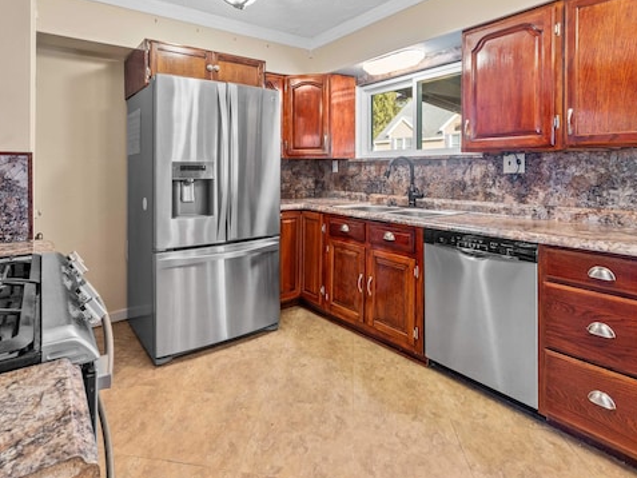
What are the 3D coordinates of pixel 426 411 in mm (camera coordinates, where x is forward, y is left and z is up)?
(2109, -533, -864)

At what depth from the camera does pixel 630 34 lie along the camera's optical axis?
6.26 feet

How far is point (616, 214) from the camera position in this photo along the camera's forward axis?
7.35 feet

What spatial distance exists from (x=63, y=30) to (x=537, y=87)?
296cm

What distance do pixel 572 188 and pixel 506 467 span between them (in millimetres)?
1554

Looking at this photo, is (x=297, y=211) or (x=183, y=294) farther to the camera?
(x=297, y=211)

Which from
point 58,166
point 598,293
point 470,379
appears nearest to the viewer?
point 598,293

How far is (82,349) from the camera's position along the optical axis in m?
0.68

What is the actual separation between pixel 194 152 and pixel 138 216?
62 centimetres

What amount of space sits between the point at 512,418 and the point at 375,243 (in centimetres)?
124

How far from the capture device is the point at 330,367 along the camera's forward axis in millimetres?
2546

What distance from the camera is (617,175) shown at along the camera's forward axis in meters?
2.25

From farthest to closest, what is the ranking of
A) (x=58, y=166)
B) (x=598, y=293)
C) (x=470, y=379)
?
(x=58, y=166), (x=470, y=379), (x=598, y=293)

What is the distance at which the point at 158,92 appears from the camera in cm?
233

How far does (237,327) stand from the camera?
280 cm

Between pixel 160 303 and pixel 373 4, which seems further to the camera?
pixel 373 4

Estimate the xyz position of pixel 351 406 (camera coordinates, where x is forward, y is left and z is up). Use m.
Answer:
(2.13, -0.16, -0.86)

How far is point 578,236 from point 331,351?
1595 millimetres

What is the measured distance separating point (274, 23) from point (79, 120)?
180 centimetres

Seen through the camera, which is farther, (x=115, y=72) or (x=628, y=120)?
(x=115, y=72)

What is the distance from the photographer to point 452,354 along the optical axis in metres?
2.38

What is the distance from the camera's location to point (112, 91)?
3.08m

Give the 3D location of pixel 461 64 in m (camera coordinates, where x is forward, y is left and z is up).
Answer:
(2.81, -0.96, 1.19)
